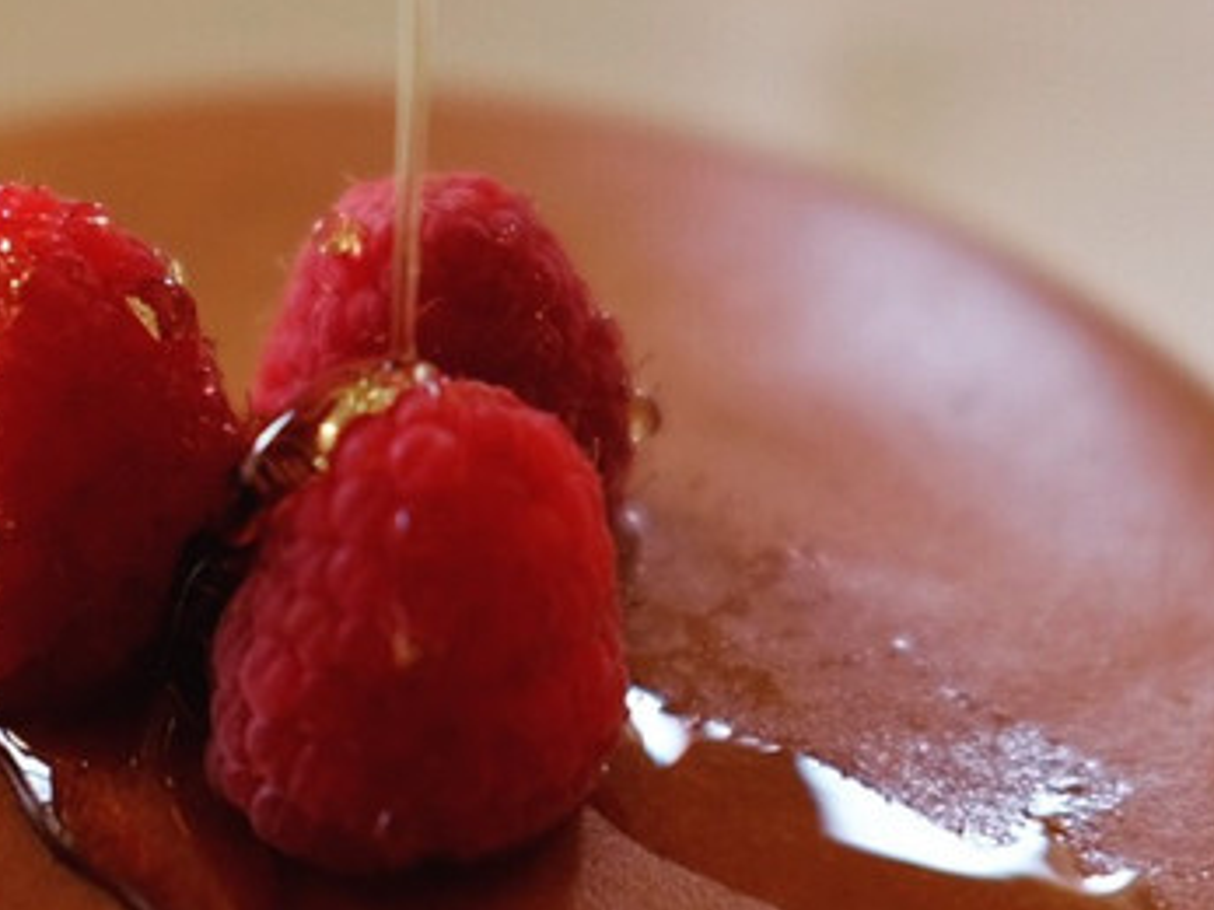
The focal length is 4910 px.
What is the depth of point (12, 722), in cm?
22.1
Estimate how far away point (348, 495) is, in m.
0.21
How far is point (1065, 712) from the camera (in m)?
0.23
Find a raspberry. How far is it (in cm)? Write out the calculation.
Location: (36, 446)
Opposite edges: (36, 187), (36, 705)
Apparent size = 705 - 187 = 518 px
Actual size ~ 2.3 cm
Depth = focal length * actual size / apparent size = 4910 * 2.3 / 518 = 21.8 cm
